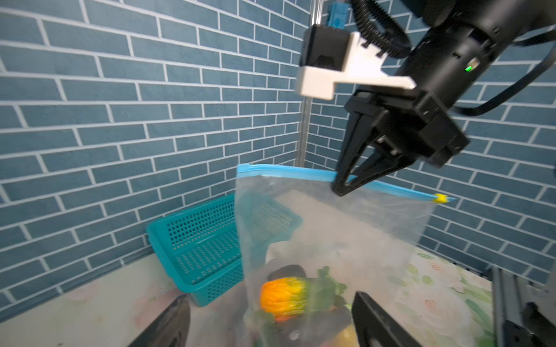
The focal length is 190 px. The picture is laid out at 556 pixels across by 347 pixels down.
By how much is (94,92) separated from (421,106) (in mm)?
543

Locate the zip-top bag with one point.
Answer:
[331,225]

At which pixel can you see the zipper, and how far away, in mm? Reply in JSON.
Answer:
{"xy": [285, 170], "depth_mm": 182}

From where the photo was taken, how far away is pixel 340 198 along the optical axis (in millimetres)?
207

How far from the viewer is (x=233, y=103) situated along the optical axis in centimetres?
62.0

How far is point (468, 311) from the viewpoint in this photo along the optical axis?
1.513ft

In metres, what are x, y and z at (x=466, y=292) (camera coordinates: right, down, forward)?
(0.513, 0.250, 0.508)

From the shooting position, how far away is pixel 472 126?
54.0 centimetres

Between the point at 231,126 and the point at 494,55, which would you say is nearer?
the point at 494,55

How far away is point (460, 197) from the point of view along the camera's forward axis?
595 millimetres

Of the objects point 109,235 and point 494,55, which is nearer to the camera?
point 494,55

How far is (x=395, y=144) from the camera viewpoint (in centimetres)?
16.4

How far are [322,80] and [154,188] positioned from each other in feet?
1.758

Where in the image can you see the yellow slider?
[440,198]

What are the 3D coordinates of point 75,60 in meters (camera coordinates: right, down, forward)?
(-0.362, -0.226, 0.364)

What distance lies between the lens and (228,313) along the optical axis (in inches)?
16.80

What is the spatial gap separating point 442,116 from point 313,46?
0.098 meters

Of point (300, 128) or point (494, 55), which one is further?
point (300, 128)

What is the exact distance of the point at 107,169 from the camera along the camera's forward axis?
1.475 ft

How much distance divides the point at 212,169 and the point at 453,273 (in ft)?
2.560
